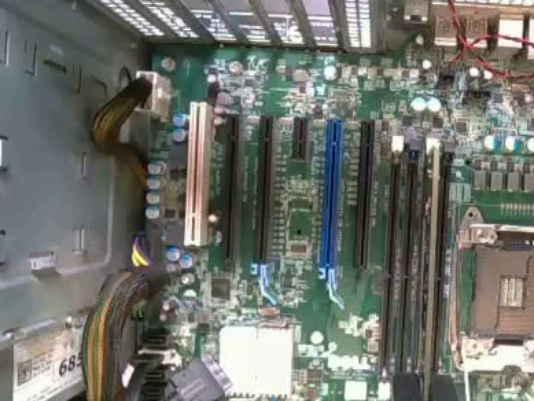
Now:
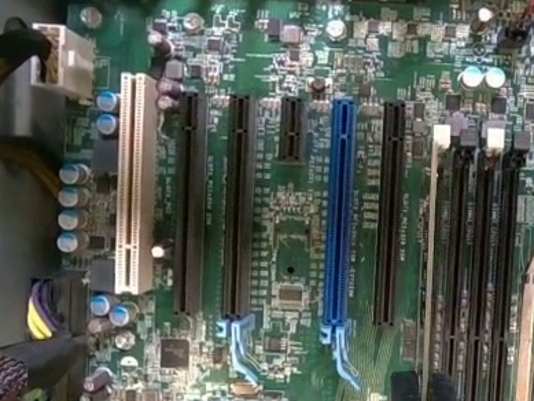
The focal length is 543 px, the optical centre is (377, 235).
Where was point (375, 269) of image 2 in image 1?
[355, 232]
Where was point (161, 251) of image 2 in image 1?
[214, 218]
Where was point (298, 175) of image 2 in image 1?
[304, 168]
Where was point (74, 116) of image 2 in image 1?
[156, 129]
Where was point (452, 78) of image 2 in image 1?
[406, 105]
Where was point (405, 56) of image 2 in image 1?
[376, 90]
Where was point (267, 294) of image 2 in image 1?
[282, 248]
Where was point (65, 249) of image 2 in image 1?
[150, 216]
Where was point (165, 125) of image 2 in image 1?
[216, 135]
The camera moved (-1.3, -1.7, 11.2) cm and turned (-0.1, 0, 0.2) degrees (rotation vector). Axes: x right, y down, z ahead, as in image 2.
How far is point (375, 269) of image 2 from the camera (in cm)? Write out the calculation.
Match in image 1: (355, 232)
Lens distortion: small
With the camera's turn undone = (355, 232) rotated by (0.1, 0, -0.2) degrees = (355, 231)
Shift in y = 231 - 269 = -38 px
Pixels from centre = 231 - 235 = -4 px
Depth = (focal length × move down - pixels from centre × move ahead) / shift = (543 × (-1.7) - (-4) × 11.2) / (-38) = (-923.1 - (-44.8)) / (-38) = -878.3 / (-38) = 23.1 cm
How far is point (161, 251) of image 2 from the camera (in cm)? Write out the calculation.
Match in image 1: (214, 218)
Lens distortion: small
With the camera's turn undone = (214, 218) rotated by (0.1, 0, -0.2) degrees = (214, 218)
Shift in x = 214 - 161 = 53 px
Pixels from centre = 214 - 377 = -163 px
Depth = (focal length × move right - pixels from centre × move ahead) / shift = (543 × (-1.3) - (-163) × 11.2) / 53 = (-705.9 - (-1825.6)) / 53 = 1119.7 / 53 = 21.1 cm
